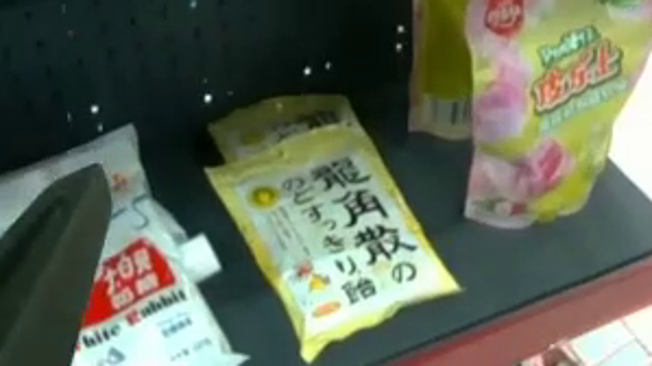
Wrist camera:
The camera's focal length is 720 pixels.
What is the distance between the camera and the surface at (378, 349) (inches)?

20.0

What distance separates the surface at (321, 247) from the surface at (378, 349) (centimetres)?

8.7

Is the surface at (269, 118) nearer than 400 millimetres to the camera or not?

nope

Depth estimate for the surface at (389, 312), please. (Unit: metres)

0.519

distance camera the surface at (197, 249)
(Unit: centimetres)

53.5

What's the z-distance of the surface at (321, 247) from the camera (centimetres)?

53.7

